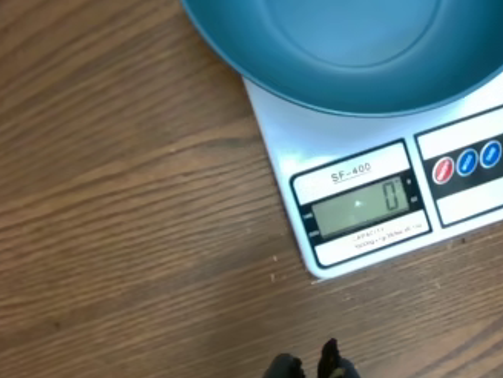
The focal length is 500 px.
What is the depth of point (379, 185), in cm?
27.7
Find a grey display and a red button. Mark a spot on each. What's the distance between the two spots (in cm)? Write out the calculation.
Grey display: at (376, 202), depth ≈ 27.7 cm
Red button: at (445, 165), depth ≈ 27.8 cm
Offset in the image plane ≈ 4.4 cm
Depth offset = 27.8 − 27.7 = 0.1 cm
Straight-line distance = √(offset in the image plane² + depth offset²) = √(4.4² + 0.1²) = 4.4 cm
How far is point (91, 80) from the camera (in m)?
0.292
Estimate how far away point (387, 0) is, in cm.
25.8
